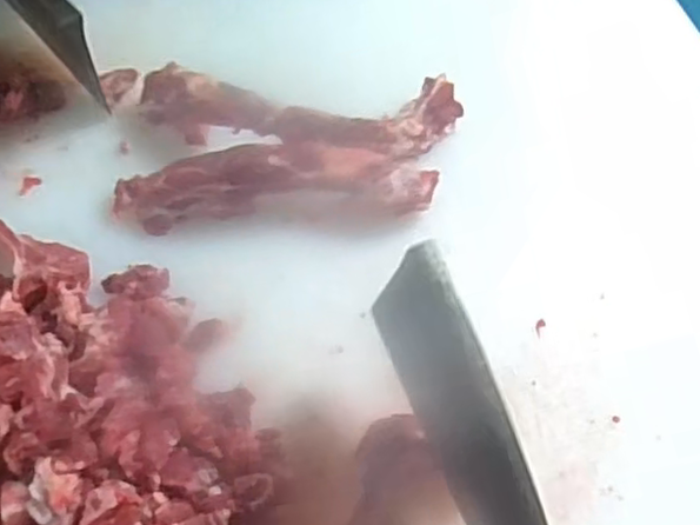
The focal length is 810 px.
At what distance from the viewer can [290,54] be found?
841 mm

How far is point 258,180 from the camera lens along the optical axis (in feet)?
2.165

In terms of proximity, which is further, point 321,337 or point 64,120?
point 64,120

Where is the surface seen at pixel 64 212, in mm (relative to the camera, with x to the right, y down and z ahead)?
(-243, -43, 675)

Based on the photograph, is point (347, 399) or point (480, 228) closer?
point (347, 399)

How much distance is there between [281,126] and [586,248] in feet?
0.923

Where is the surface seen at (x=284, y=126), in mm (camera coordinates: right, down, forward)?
(-56, -115, 685)

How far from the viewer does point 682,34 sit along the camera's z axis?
2.811 feet

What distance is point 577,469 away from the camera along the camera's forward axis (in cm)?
60.2

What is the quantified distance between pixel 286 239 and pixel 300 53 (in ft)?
0.803

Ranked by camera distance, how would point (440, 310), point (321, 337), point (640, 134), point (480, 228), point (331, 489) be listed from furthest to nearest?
point (640, 134)
point (480, 228)
point (321, 337)
point (331, 489)
point (440, 310)

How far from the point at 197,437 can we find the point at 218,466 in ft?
0.084

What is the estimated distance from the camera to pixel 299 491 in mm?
563

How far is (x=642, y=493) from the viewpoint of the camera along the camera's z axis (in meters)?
0.597

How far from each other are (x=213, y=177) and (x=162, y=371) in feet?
0.556

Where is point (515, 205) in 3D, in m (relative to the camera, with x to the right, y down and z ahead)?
(0.148, -0.051, 0.727)

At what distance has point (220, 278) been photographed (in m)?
0.661

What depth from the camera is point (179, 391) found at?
0.585 meters

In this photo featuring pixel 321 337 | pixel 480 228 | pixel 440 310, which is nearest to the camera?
pixel 440 310

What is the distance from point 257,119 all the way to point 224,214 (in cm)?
8.6

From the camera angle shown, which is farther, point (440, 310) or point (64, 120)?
point (64, 120)

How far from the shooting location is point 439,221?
712mm

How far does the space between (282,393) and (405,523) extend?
0.427 ft
